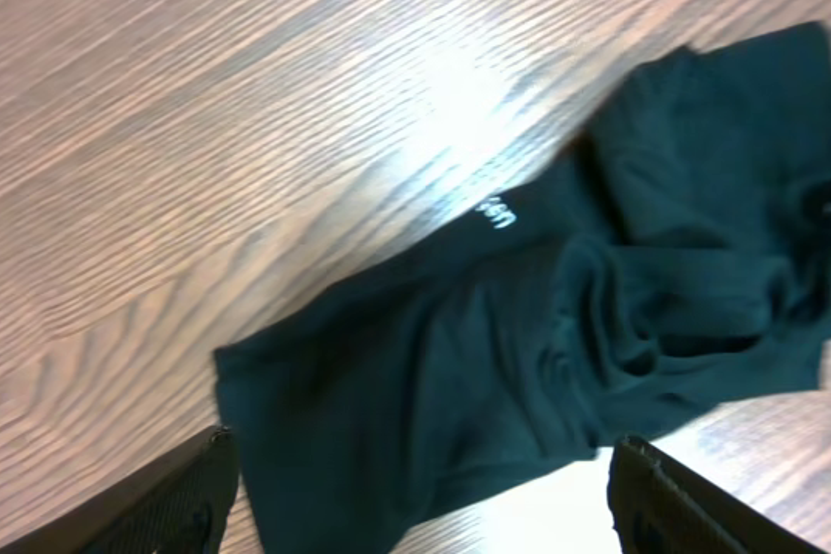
Q1. the dark fabric @ (547, 335) less than 7 centimetres from the end effector fingertips
Reply YES or NO.
A1. NO

